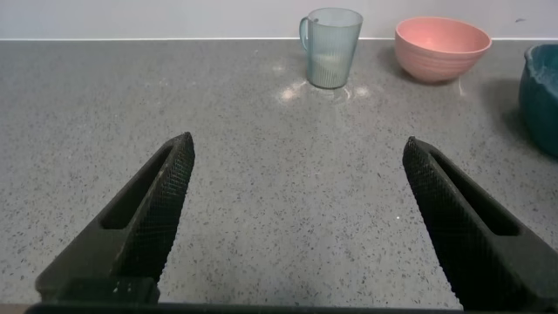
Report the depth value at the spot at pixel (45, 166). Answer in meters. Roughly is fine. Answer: 0.37 m
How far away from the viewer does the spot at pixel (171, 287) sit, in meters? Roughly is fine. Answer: 0.25 m
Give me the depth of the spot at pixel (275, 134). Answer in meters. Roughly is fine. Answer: 0.40 m
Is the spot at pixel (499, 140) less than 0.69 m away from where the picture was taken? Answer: Yes
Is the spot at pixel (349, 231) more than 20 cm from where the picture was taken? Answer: Yes
